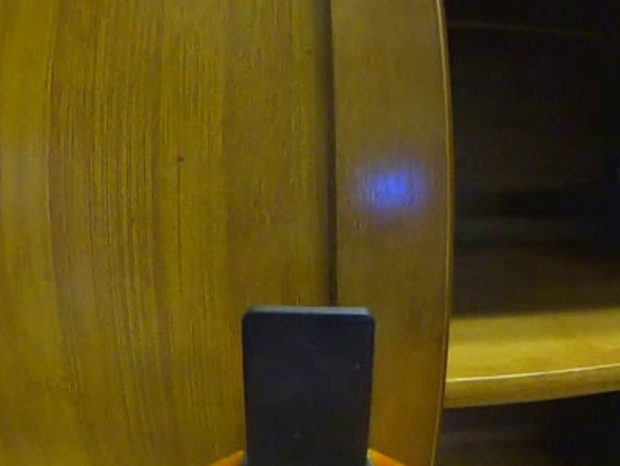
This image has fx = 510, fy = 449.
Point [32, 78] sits 14 centimetres from the camera.
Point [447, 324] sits 14 centimetres from the camera.
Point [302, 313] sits 10 centimetres from the camera.
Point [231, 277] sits 15 centimetres from the camera.
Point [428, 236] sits 14 centimetres from the camera.
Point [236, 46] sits 14 centimetres from the camera.
